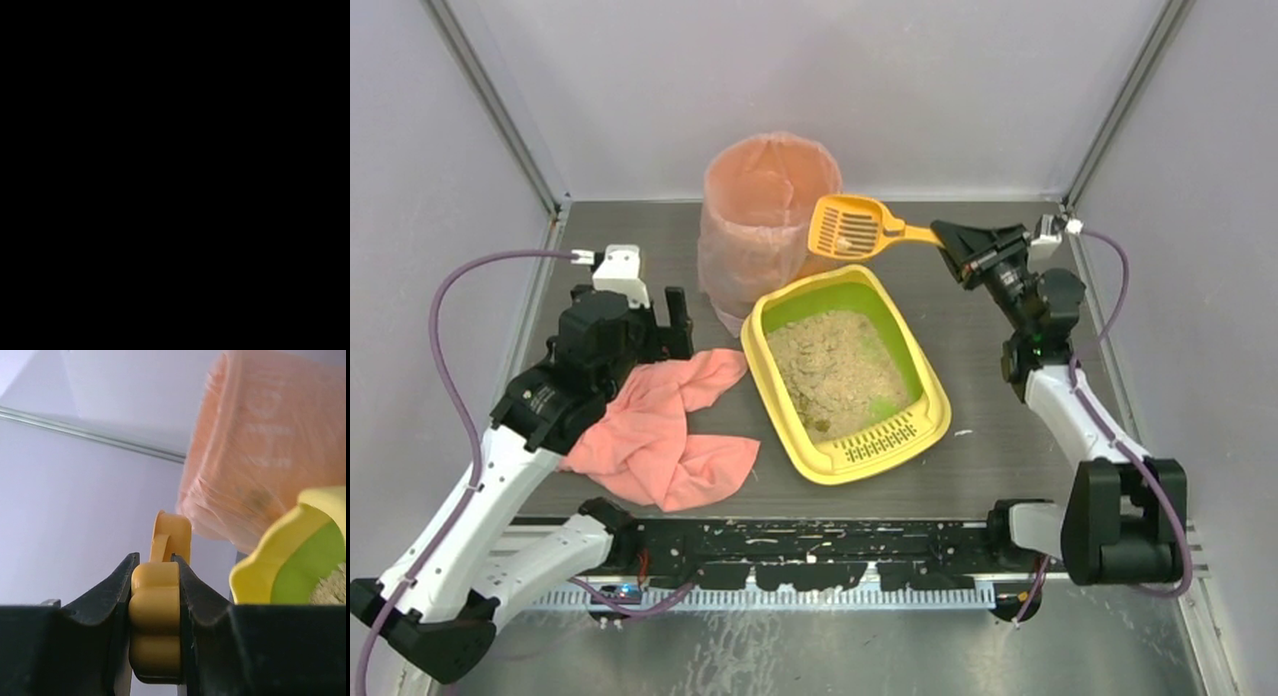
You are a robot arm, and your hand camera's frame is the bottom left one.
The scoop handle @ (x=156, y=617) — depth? The scoop handle @ (x=156, y=617) sits about 0.095 meters away.
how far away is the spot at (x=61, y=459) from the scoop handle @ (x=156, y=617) I'd say 0.973 meters.
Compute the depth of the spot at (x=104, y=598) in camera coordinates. Its depth is about 0.085 meters.
